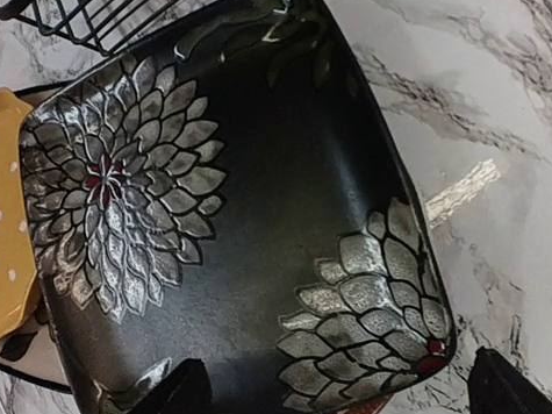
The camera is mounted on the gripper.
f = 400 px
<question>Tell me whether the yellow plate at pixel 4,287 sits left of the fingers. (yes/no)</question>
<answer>Yes.</answer>
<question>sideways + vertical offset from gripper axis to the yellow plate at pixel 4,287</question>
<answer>Left 23.0cm, then down 7.4cm.</answer>
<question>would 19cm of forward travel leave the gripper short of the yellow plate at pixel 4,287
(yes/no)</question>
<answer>No.</answer>
